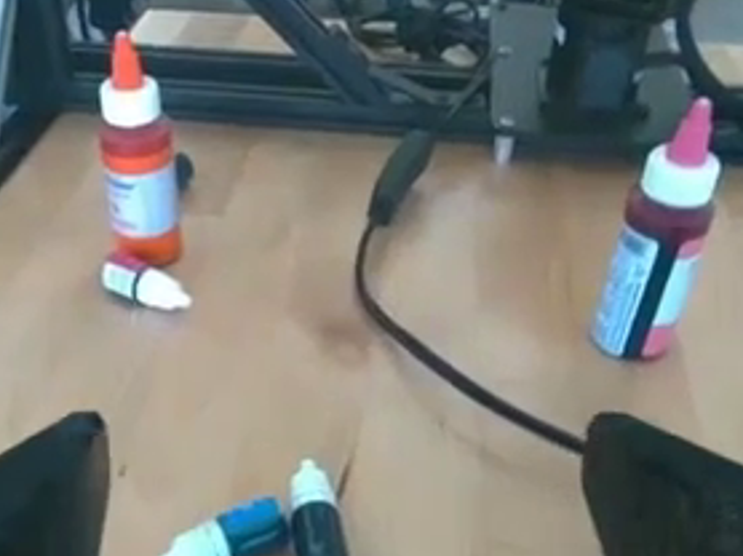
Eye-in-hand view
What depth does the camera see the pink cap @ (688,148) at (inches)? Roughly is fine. Somewhere near 13 inches.
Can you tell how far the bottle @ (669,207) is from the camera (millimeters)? The bottle @ (669,207) sits about 346 millimeters away.
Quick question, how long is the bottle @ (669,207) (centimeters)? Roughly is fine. Somewhere around 11 centimeters.
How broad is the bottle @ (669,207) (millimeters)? Around 31 millimeters across.
